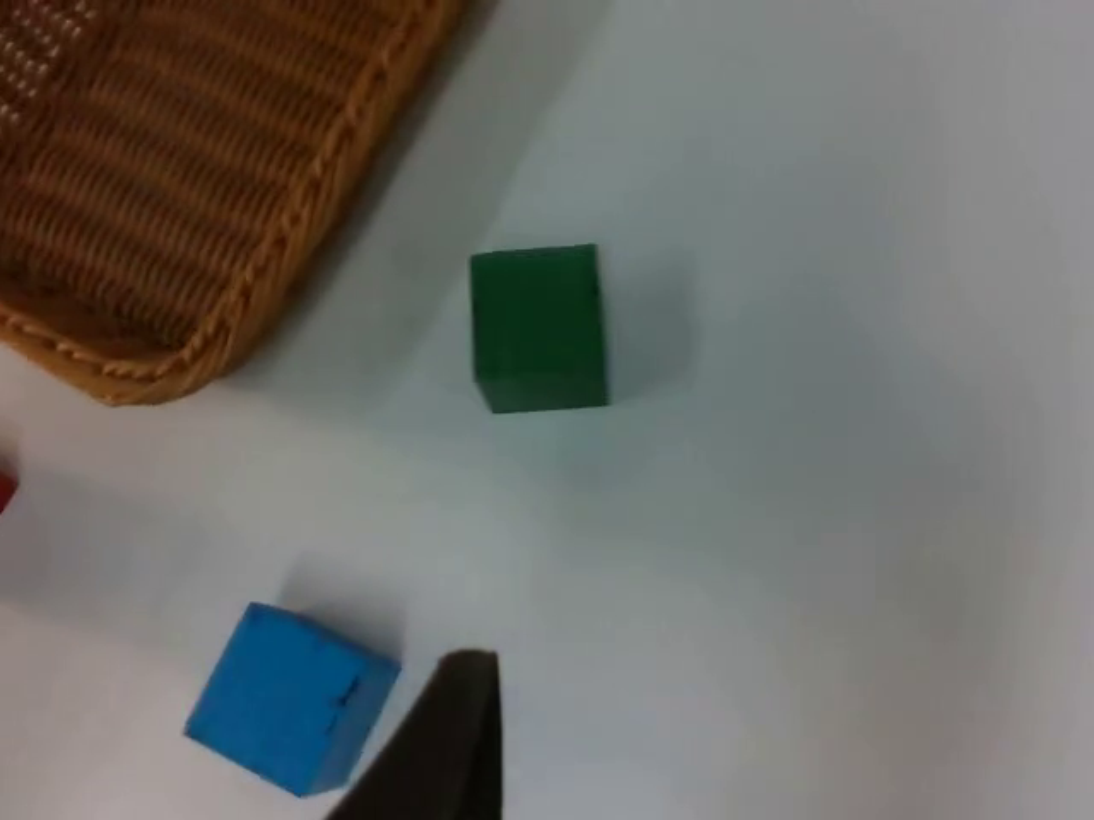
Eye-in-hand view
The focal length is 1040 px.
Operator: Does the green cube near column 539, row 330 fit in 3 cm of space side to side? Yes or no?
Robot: no
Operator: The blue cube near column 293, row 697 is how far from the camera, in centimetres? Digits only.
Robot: 35.6
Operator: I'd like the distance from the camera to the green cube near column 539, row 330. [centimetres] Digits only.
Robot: 38.3
